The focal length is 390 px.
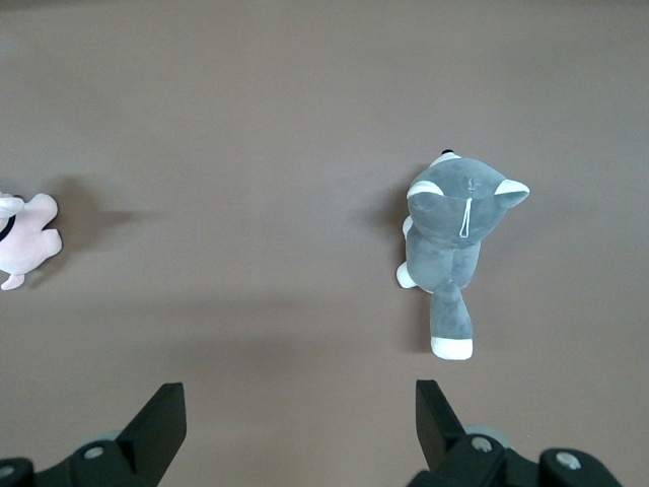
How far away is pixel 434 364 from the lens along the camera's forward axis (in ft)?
1.985

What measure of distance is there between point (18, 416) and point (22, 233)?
11.75 inches

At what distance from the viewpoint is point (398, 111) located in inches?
23.51

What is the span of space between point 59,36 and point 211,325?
0.504 meters

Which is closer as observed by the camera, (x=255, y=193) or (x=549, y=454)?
(x=549, y=454)

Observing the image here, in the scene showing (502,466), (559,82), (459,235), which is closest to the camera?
(502,466)

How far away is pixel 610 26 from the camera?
591 mm

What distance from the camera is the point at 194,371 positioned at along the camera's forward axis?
1.996 feet

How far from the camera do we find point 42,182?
60.4 centimetres

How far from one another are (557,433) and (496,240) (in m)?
0.315

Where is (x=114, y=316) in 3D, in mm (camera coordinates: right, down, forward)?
(-332, 110, 608)

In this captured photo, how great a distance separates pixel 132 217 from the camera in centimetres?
60.4

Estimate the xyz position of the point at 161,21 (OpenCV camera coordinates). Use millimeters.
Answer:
(-254, -343, 597)

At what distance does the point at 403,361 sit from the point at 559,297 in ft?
0.854

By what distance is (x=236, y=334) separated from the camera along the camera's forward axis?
60.7 centimetres

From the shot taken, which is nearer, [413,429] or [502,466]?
[502,466]

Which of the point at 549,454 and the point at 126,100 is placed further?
the point at 126,100

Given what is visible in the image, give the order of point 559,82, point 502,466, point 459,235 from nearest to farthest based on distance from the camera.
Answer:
point 502,466 < point 459,235 < point 559,82

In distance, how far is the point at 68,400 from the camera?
2.005ft

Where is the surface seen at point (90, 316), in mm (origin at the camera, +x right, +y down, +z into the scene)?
(-369, 111, 608)

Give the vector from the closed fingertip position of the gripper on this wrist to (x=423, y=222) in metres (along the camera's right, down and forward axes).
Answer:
(0.128, -0.087, 0.314)

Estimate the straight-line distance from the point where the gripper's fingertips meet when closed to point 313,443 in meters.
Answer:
0.511

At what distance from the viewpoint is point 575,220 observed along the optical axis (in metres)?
0.598

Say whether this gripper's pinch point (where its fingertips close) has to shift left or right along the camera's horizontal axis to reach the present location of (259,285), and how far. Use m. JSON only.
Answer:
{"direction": "left", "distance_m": 0.094}

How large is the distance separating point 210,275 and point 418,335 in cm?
33.3

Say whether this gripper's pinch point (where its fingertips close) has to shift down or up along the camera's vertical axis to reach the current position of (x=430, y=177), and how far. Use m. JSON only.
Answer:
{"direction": "up", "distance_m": 0.140}

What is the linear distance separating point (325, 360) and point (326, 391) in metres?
0.048
